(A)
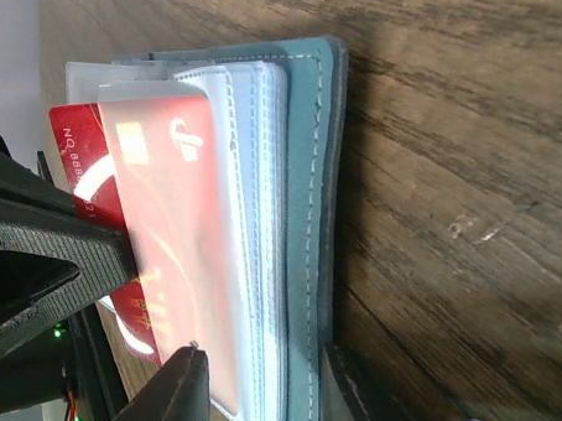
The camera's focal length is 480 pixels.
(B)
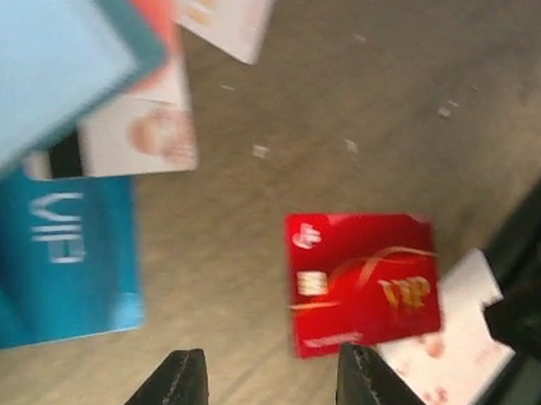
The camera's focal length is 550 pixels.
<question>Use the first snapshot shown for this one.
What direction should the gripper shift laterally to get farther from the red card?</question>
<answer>Right.</answer>
